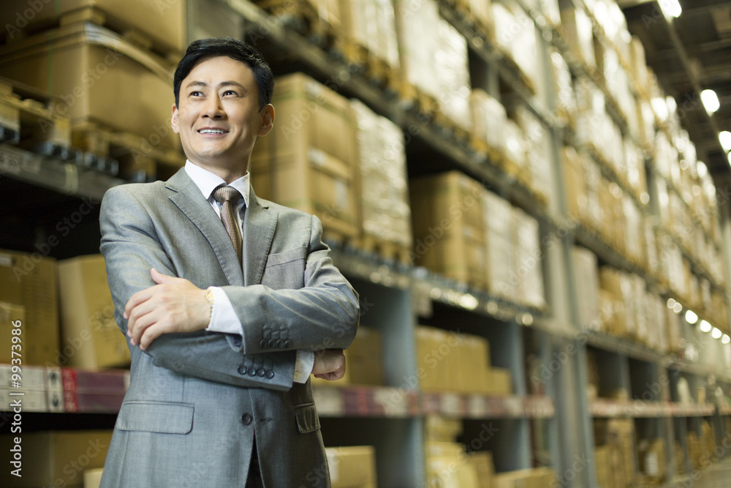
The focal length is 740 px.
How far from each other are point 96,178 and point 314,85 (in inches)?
49.8

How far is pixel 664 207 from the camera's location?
34.4 feet

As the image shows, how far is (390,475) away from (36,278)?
7.23 ft

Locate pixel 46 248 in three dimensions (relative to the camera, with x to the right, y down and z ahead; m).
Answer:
(-1.17, 0.02, 2.70)

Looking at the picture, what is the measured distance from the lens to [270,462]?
54.2 inches

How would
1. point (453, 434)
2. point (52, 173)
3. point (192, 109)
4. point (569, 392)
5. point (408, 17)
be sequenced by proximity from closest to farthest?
point (192, 109), point (52, 173), point (408, 17), point (453, 434), point (569, 392)

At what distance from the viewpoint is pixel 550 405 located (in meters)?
5.68

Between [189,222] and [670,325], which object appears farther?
[670,325]

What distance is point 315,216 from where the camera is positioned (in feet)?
5.74

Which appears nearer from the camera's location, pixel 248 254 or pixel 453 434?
pixel 248 254

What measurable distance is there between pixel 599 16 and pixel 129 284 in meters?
8.01

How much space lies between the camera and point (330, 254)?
9.61 feet

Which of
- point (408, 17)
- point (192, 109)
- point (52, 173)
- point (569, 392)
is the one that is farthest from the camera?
point (569, 392)

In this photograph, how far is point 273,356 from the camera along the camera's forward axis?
1401 mm

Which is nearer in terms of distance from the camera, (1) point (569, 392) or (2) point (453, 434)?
(2) point (453, 434)

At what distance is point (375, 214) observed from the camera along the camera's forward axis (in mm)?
3471

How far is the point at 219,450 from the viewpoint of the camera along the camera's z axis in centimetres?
133

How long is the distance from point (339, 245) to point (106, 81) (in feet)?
4.25

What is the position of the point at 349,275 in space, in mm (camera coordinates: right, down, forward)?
(-71, 141, 3311)

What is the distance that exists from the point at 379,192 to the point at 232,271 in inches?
81.9

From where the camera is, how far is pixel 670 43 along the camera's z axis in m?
12.0

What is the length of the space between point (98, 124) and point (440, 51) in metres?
2.69

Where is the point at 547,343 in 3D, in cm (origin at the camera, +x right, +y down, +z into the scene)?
(143, 78, 578)
